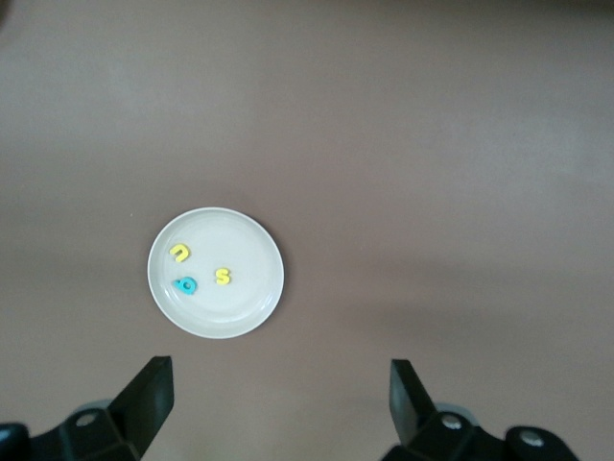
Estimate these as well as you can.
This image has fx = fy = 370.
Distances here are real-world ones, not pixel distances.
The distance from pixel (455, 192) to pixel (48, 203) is 604 millimetres.
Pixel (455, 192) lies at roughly 553 millimetres from the camera.
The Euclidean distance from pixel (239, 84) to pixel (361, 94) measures 172 millimetres.
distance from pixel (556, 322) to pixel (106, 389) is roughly 739 millimetres
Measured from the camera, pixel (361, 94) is 525 millimetres away.
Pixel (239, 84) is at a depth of 519 millimetres.
